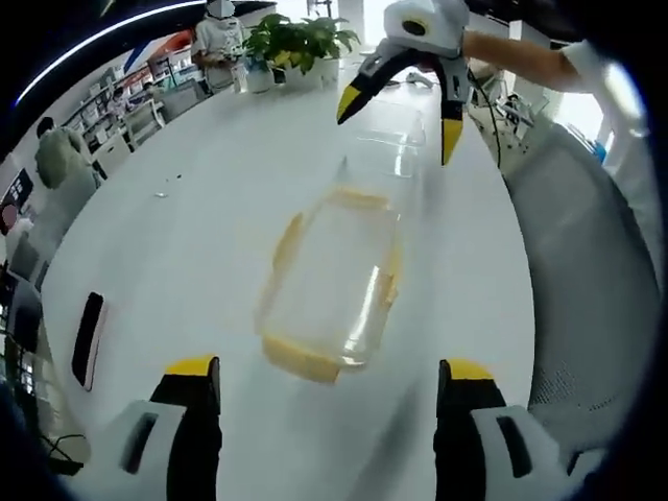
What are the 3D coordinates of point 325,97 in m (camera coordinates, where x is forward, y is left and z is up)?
(0.521, 0.015, 0.467)

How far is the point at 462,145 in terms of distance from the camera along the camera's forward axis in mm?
348

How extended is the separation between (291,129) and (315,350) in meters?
0.407

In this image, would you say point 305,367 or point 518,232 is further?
point 518,232

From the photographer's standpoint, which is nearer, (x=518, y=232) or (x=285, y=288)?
(x=285, y=288)

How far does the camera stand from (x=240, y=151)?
1.169 feet

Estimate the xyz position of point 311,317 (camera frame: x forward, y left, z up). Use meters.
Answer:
(0.183, 0.016, -0.051)

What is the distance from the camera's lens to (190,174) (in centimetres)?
33.6

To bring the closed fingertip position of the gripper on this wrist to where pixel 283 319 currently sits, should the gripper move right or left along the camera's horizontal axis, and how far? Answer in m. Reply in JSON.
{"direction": "left", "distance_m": 0.038}

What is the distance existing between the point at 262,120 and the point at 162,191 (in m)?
0.287

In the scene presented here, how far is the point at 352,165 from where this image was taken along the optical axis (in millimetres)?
302

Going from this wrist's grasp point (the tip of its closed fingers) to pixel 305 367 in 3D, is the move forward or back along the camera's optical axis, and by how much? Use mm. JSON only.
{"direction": "forward", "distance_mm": 36}

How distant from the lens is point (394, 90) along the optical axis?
0.581 metres

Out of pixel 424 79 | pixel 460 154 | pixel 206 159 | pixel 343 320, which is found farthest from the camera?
pixel 424 79

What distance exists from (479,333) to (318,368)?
0.488 feet

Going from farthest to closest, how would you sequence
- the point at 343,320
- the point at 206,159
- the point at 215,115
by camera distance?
the point at 215,115, the point at 206,159, the point at 343,320

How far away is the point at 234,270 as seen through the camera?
0.701 feet

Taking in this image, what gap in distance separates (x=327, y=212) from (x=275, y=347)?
15.5 cm

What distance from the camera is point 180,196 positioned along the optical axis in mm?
299

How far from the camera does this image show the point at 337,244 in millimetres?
223

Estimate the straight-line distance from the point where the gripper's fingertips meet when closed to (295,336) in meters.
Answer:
0.059

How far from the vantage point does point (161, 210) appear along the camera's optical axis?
0.943 feet

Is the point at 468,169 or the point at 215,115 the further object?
the point at 215,115

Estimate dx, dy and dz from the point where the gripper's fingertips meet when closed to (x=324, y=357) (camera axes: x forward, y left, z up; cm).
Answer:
(4.0, 0.2, -2.9)

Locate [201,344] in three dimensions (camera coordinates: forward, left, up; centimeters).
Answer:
(17.1, 12.1, -8.2)

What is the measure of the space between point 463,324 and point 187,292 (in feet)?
0.920

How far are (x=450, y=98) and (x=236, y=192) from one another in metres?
0.293
